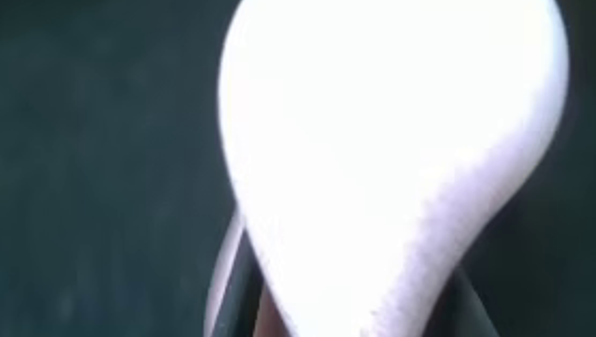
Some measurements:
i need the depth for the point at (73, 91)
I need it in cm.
16.6
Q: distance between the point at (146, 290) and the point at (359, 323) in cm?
9.7
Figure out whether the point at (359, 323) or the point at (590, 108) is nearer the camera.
point at (359, 323)
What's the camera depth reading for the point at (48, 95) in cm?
16.6
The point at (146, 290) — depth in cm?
16.4
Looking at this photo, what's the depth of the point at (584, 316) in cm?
16.4
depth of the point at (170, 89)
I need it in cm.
16.6
